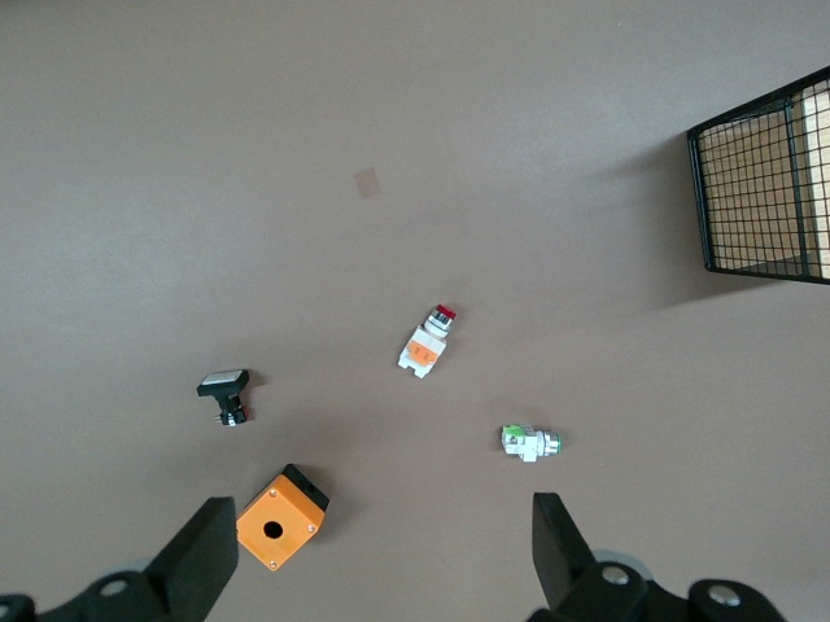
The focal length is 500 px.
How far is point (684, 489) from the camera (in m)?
0.603
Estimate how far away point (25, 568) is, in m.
0.648
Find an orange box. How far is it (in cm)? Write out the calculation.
Location: (283, 517)
Edge pixels: (258, 495), (306, 542)
Size in the image = √((306 − 258)² + (542 − 495)²) = 67 px
Physical size ≈ 7.6 cm
Depth = focal length × physical size / size in the image = 500 × 7.6 / 67 = 56.7 cm
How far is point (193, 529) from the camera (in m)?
0.128
